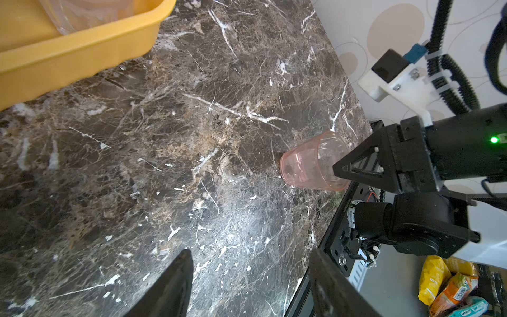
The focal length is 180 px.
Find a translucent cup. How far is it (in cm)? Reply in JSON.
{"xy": [307, 163], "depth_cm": 23.0}
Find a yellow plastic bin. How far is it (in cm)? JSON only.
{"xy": [46, 60], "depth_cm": 10.3}
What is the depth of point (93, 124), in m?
0.166
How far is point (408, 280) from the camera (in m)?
0.440
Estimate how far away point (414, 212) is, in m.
0.247
